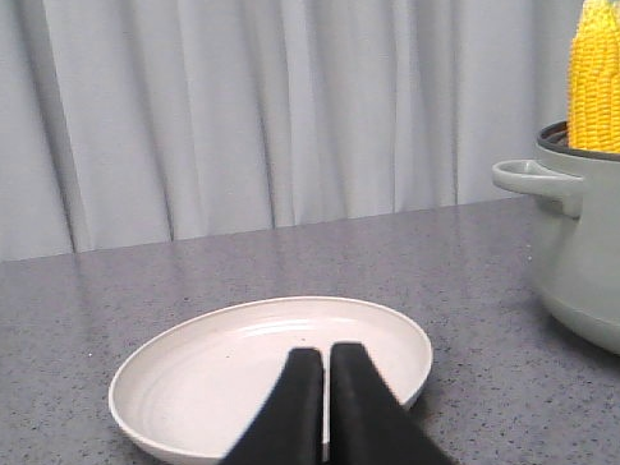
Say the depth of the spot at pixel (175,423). Roughly 37.3 cm.
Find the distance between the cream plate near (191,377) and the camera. Roughly 42.2 cm.
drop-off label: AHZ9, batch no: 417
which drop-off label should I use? The drop-off label is AHZ9.
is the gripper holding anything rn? No, there's nothing gripped between the dark fingers.
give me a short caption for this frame A gripper reaches over a dark speckled surface with a plate and a pot holding corn, in front of a grey curtain.
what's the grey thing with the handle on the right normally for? It looks like a cooking pot, normally used for boiling or stewing food.
